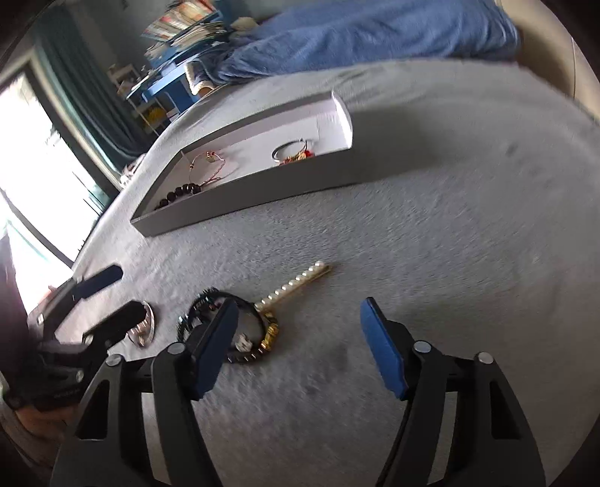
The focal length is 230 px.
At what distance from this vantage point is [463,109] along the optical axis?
223 mm

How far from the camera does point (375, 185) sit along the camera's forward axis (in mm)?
186

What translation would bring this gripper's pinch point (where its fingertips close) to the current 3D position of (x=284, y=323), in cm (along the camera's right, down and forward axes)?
(-0.9, 1.3, 1.2)

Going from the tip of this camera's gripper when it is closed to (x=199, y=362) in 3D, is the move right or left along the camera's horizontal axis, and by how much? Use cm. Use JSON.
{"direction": "left", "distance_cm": 3.6}

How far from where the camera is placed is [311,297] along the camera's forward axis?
0.479 ft

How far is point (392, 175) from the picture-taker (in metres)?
0.187

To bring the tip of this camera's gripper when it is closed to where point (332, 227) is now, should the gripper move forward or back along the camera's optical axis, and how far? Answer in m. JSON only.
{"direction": "forward", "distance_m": 0.045}

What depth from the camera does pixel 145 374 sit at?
62 mm

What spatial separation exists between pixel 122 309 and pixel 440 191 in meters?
0.252

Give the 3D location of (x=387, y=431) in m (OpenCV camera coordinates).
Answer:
(0.045, 0.094, 0.081)

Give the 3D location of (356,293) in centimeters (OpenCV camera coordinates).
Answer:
(3.6, 2.9, 13.7)

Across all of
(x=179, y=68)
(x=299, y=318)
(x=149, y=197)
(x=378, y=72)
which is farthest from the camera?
(x=179, y=68)

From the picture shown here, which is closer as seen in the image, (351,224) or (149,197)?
(351,224)

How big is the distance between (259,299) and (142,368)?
0.099 meters

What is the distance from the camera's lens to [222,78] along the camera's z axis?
752 millimetres

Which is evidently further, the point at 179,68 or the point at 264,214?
the point at 179,68

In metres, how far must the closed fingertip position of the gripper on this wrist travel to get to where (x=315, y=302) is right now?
0.017

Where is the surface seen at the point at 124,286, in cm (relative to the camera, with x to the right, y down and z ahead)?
(-22.3, 5.2, 23.4)

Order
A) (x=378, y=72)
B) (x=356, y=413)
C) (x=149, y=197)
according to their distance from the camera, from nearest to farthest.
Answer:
(x=356, y=413), (x=149, y=197), (x=378, y=72)

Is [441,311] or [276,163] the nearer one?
[441,311]

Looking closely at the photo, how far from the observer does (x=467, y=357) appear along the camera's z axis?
3.45 inches

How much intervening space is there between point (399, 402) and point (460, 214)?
0.134 meters

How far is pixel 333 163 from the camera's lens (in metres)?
0.179

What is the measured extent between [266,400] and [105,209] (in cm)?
229.3

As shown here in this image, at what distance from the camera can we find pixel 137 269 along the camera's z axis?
24.3cm

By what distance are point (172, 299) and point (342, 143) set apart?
240 mm

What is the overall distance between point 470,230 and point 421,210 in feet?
0.135
